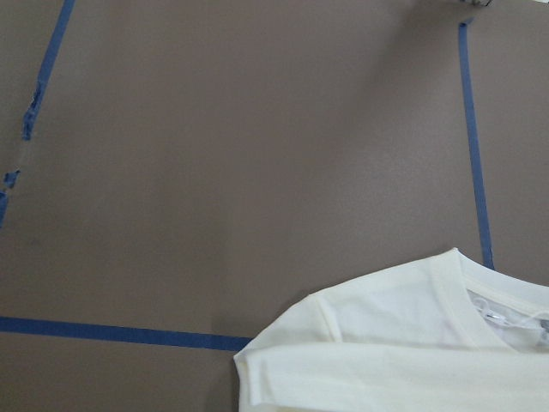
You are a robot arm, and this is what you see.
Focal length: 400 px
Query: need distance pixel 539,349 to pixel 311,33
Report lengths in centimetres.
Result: around 34.6 cm
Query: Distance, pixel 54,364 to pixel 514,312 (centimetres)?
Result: around 34.6 cm
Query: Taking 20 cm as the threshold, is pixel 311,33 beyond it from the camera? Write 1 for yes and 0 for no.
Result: 1
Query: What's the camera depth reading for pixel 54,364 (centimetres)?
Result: around 27.2 cm
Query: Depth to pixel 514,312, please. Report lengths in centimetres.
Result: around 31.8 cm
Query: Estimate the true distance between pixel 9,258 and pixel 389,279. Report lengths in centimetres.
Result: around 29.0 cm
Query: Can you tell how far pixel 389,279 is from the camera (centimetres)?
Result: around 32.0 cm
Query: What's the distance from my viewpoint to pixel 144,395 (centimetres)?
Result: around 27.3 cm
